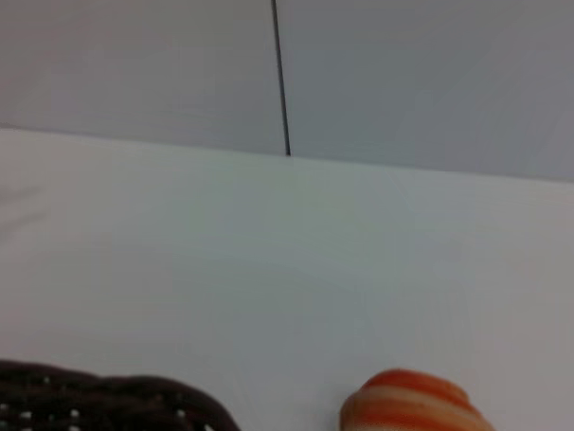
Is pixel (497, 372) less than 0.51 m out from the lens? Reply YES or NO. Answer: YES
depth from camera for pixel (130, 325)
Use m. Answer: 0.35 m
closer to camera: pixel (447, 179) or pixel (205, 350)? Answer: Pixel (205, 350)
